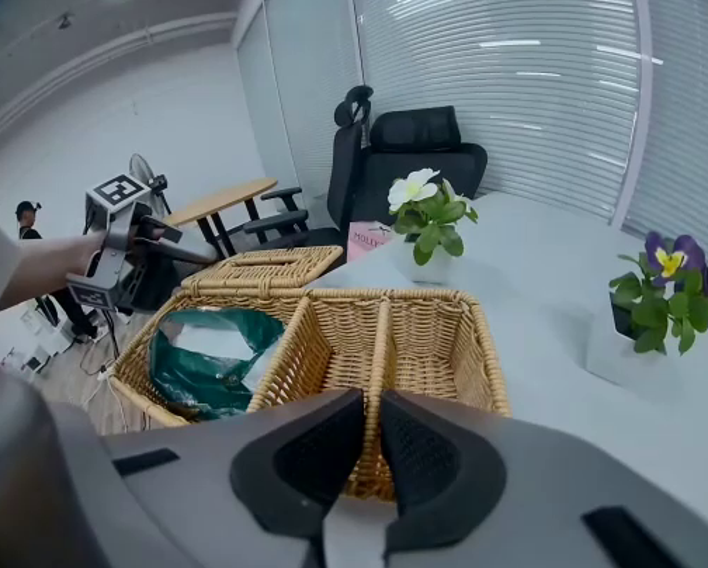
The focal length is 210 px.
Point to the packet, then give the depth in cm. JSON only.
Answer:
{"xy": [214, 353], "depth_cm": 16.3}

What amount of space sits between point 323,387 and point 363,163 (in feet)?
2.876

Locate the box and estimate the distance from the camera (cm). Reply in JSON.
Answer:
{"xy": [444, 339], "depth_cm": 17.2}

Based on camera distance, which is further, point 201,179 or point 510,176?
point 201,179

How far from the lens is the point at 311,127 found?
1.311 meters

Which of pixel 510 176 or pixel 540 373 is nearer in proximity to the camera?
pixel 540 373

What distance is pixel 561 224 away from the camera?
1.254 feet

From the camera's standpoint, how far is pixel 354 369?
197 mm

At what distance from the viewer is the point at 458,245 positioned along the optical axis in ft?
0.706

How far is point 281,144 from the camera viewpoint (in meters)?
1.777

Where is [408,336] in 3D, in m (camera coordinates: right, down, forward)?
(0.048, 0.047, 0.181)

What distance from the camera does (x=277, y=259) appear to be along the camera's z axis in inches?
8.91

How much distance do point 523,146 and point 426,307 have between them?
28.30 inches

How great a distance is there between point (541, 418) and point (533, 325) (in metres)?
0.114

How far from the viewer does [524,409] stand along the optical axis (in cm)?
13.9

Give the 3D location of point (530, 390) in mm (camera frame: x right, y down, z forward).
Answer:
(165, 101, 150)

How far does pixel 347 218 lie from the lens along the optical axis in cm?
90.5

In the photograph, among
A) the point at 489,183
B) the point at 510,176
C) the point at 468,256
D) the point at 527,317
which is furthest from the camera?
the point at 489,183

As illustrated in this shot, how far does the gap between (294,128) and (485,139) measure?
153.6 centimetres
